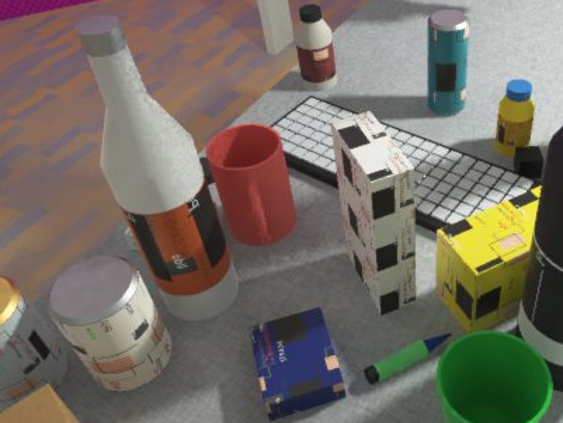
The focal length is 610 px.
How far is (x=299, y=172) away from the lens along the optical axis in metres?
0.784

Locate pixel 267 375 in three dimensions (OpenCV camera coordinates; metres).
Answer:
(-0.010, 0.143, 0.548)

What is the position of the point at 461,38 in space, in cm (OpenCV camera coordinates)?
(22.5, -21.7, 74.1)

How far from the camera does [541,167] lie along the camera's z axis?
2.275ft

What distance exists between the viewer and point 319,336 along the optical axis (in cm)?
56.7

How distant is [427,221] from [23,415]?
0.414 m

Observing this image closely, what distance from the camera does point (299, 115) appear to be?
843mm

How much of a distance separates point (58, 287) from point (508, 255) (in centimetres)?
38.3

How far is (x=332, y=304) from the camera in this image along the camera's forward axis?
62.5cm

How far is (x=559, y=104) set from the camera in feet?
2.634

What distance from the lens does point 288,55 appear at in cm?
260.8

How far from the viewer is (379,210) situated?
506mm

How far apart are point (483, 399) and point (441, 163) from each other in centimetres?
31.1

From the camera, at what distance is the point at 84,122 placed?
2.443 meters

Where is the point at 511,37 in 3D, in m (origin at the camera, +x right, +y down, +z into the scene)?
(0.374, -0.284, 0.948)

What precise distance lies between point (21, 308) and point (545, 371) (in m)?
0.427

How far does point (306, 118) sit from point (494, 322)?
1.288ft
